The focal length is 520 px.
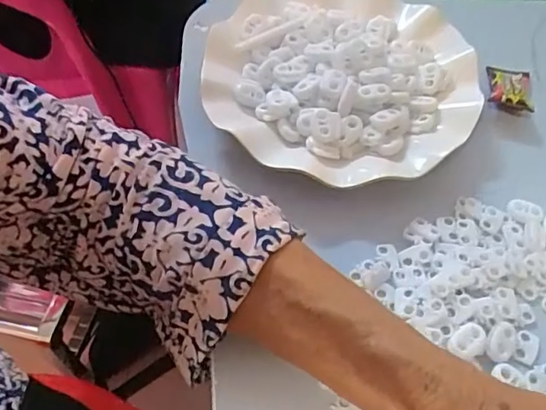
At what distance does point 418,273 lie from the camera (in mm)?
291

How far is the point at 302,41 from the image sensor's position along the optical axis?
14.74 inches

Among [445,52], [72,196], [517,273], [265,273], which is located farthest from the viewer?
[445,52]

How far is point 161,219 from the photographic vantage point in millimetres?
249

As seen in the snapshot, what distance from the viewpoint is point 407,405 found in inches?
7.55

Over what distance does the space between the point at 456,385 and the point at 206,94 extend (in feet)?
0.764

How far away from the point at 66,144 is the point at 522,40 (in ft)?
1.128

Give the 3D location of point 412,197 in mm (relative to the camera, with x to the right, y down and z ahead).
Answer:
(85, -4, 313)

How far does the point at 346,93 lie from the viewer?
0.333 meters

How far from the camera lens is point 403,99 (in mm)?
343

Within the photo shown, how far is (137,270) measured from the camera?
0.255 m

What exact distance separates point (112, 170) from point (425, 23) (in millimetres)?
267

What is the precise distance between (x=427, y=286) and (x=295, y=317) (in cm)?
9.7

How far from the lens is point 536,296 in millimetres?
288

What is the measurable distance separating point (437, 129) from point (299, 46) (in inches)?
4.45

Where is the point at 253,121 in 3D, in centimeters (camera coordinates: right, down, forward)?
(-1.2, -5.4, 34.0)

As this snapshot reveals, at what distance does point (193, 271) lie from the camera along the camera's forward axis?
0.238 meters

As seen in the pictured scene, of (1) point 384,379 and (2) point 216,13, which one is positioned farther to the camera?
(2) point 216,13

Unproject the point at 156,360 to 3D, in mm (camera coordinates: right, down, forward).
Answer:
(-213, 287, 952)

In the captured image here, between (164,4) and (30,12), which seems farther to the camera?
(164,4)

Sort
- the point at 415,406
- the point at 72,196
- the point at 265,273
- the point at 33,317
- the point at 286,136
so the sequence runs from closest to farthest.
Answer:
the point at 415,406 < the point at 265,273 < the point at 72,196 < the point at 286,136 < the point at 33,317

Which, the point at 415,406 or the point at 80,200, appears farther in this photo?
the point at 80,200

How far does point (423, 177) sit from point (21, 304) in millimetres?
768
